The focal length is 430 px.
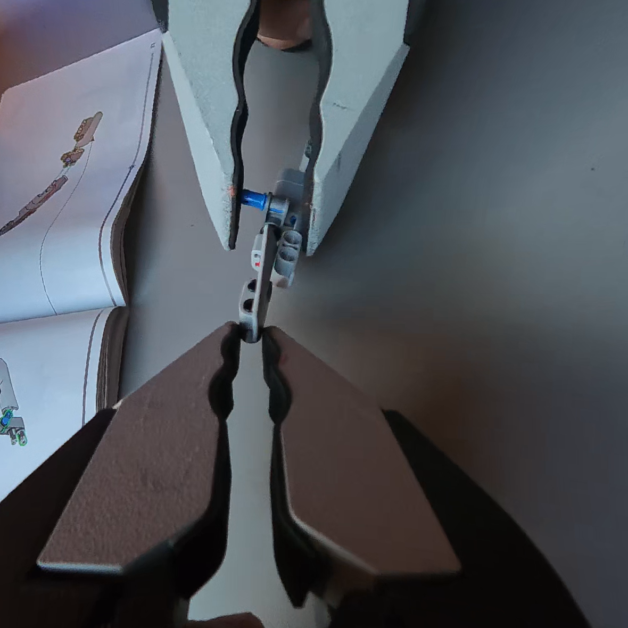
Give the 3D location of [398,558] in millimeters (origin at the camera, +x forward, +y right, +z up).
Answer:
(64, 13, -38)

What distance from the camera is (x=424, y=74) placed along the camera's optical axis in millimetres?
212

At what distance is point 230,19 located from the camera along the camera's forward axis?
0.133 m

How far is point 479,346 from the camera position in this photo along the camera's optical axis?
0.154 meters

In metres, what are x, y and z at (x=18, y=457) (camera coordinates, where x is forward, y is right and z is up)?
(0.160, -0.125, -0.061)

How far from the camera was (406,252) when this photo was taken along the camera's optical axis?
176 millimetres

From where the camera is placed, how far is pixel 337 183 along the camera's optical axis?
0.148 m

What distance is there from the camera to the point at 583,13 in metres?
0.206

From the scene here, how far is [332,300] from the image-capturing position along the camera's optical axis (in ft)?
0.568

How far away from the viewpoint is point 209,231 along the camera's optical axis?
20.2 cm

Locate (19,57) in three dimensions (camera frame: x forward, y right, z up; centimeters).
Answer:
(31.2, -21.6, 18.6)

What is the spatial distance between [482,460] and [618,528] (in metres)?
0.036

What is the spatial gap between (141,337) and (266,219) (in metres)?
0.081

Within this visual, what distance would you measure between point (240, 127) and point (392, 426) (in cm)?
10.5

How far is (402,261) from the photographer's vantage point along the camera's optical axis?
0.573 ft
